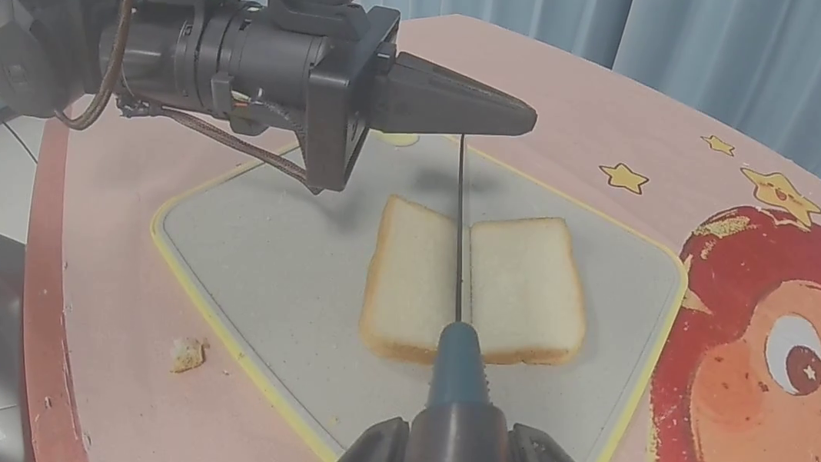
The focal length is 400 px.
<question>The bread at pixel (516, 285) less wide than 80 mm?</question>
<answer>Yes.</answer>
